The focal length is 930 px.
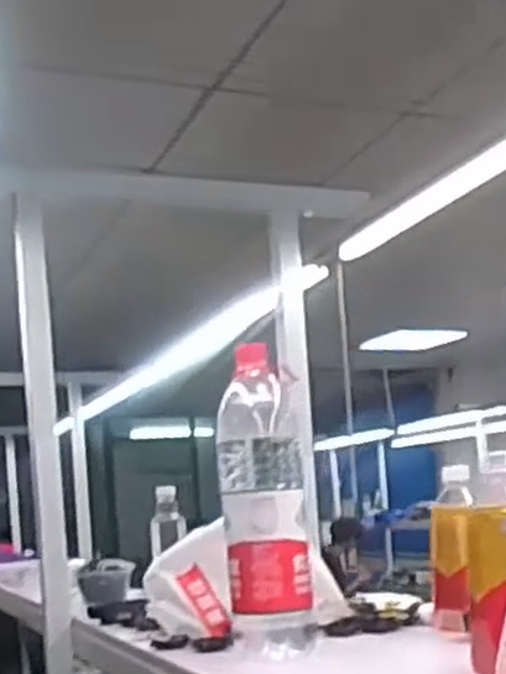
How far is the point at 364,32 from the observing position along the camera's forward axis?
2369 millimetres

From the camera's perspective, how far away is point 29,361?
148.8 cm

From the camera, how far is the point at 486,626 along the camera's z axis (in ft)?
2.311

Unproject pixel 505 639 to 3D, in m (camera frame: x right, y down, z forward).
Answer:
(0.197, 0.236, 0.694)

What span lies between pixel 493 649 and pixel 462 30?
1.952 m

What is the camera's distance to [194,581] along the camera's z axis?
106.7cm

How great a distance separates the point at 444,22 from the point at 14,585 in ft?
5.479

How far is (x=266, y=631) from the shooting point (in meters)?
0.853

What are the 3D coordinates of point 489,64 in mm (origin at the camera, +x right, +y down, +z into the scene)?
(582, -649, 2442)

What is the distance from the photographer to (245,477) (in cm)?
91.7

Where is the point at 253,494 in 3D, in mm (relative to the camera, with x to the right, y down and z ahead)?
(0, 155, 894)

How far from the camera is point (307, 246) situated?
1.795m

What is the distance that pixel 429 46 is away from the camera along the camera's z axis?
2.413m

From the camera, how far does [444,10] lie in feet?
7.680

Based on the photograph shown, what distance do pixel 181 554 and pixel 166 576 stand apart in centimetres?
3.2
